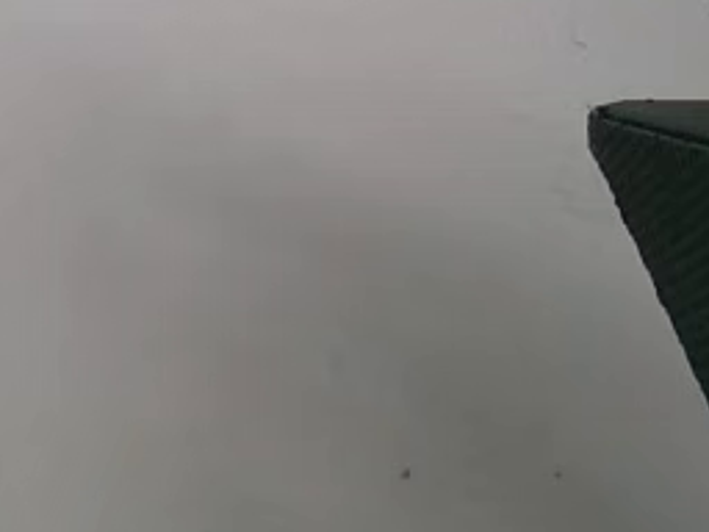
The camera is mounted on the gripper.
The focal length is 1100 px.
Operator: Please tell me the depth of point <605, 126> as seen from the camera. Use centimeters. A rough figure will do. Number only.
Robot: 11
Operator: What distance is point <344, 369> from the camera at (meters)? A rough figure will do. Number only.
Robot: 0.21
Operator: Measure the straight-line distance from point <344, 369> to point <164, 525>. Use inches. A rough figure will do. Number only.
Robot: 2
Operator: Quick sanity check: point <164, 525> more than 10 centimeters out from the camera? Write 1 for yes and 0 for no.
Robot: 1
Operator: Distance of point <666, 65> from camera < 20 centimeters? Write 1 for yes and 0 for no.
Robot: 0
